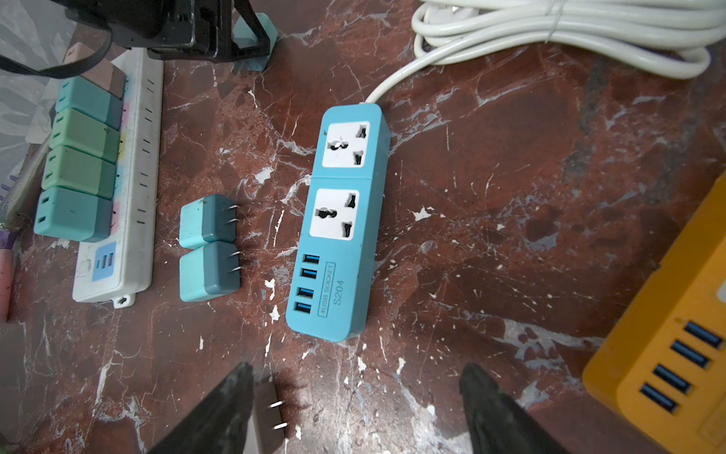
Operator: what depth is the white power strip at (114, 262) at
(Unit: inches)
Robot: 10.2 in.
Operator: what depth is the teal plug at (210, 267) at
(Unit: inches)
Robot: 8.6 in.
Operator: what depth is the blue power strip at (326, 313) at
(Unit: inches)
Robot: 6.6 in.
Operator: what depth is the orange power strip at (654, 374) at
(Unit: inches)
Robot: 4.4 in.
